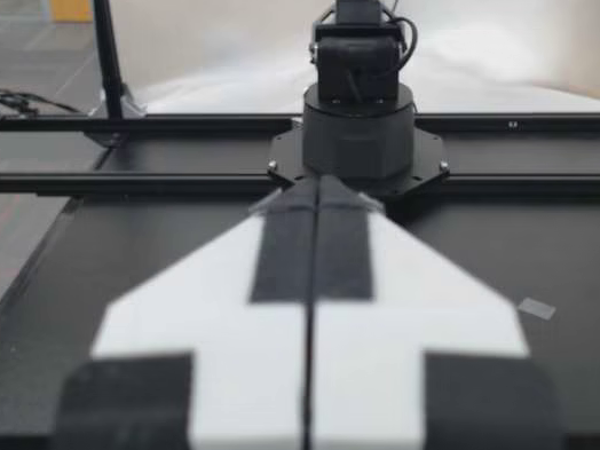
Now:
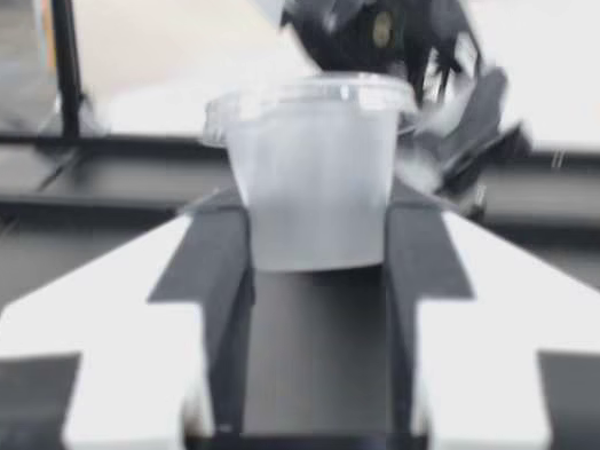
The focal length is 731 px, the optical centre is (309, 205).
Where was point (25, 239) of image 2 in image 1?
[97, 212]
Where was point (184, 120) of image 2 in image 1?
[206, 99]
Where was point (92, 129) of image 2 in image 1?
[132, 111]
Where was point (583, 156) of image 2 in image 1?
[535, 117]
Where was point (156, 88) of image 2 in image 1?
[182, 74]
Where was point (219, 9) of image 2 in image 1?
[231, 7]
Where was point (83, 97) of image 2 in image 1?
[122, 86]
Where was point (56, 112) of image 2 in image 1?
[101, 98]
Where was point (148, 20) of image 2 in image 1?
[172, 19]
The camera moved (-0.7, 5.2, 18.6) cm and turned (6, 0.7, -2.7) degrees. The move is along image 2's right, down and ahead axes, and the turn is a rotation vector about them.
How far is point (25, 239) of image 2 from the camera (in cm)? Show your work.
Same point in image 1: (97, 212)
Lens distortion: small
Without the rotation = (97, 212) rotated by (-6, -0.7, 2.7) degrees = (84, 279)
Parallax in x = 84 - 25 = 59 px
Pixels from centre = 84 - 309 = -225 px
Depth = (focal length * move right - pixels from centre * move ahead) / parallax = (731 * (-0.7) - (-225) * 18.6) / 59 = (-511.7 - (-4185)) / 59 = 3673.3 / 59 = 62.3 cm
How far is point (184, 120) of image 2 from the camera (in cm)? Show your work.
Same point in image 1: (206, 99)
Lens distortion: small
Without the rotation = (206, 99) rotated by (-6, -0.7, 2.7) degrees = (201, 171)
Parallax in y = 171 - 120 = 51 px
Pixels from centre = 171 - 205 = -34 px
Depth = (focal length * move down - pixels from centre * move ahead) / parallax = (731 * 5.2 - (-34) * 18.6) / 51 = (3801.2 - (-632.4)) / 51 = 4433.6 / 51 = 86.9 cm
